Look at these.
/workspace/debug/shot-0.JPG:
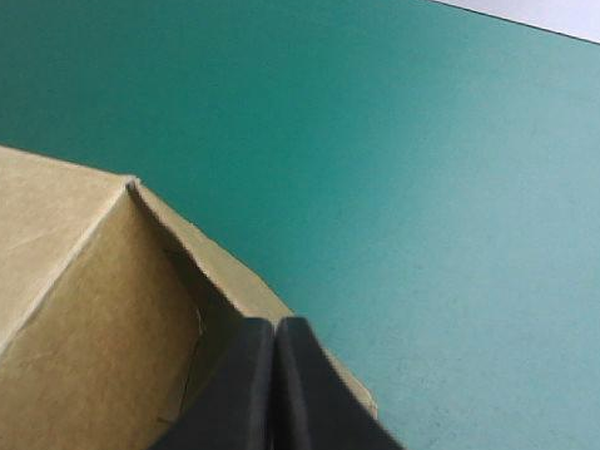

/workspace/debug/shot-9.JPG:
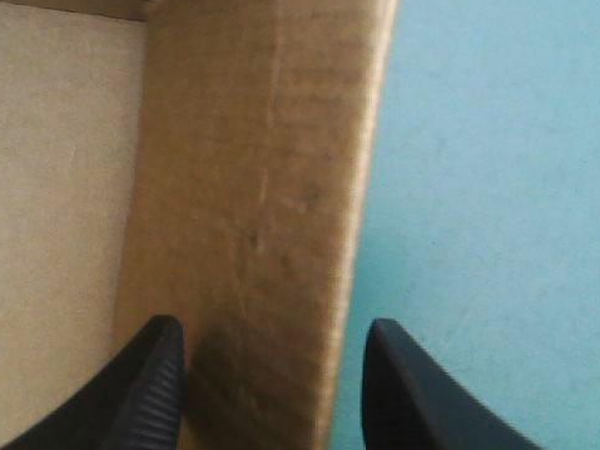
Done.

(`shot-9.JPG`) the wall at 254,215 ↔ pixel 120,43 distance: 10.3 cm
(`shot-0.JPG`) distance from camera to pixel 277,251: 42.0 cm
